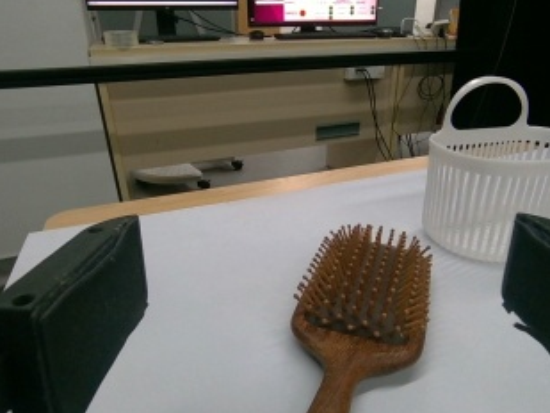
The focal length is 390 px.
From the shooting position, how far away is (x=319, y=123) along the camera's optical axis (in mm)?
1601

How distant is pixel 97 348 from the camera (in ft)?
0.236

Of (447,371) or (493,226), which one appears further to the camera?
(493,226)

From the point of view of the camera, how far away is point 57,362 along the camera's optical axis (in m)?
0.061

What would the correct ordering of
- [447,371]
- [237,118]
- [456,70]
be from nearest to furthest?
[447,371]
[237,118]
[456,70]

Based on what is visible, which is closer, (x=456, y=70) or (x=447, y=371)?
(x=447, y=371)

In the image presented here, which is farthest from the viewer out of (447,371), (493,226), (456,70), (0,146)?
(456,70)

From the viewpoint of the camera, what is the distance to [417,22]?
178.4cm

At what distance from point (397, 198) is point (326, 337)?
26.1 centimetres

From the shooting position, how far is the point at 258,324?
0.265 metres

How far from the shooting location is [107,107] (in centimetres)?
128.5

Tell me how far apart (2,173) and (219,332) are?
1.283 metres

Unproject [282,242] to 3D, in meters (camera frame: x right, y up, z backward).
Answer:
(0.007, -0.034, -0.363)

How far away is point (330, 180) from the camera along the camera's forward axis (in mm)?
554

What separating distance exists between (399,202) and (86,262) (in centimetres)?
40.8

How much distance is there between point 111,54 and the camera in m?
1.191

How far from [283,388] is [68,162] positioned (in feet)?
4.246

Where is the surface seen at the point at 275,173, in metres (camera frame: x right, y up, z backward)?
(0.002, 0.181, -2.131)

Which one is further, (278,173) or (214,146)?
(278,173)

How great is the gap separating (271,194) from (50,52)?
1.036 meters

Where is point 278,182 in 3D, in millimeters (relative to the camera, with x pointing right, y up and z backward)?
(5, 34, -546)

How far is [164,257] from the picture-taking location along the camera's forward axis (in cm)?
34.4

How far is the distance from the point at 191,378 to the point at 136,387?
3.1 cm
